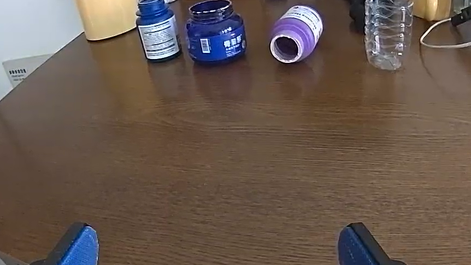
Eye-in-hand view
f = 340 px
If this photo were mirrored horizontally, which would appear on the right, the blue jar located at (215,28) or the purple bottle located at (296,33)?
the blue jar
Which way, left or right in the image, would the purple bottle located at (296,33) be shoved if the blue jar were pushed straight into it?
right
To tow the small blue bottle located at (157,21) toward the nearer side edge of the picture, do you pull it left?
yes
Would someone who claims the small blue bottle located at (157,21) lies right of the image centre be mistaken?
yes
